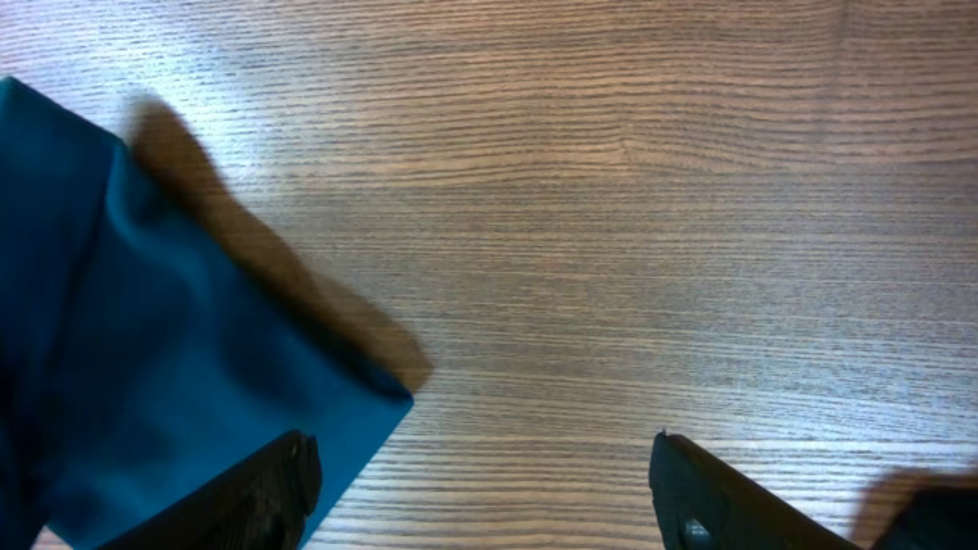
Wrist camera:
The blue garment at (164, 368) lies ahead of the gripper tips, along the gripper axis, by 4.7 in.
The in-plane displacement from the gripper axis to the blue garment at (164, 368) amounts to 6.0 in to the left and 2.6 in down.
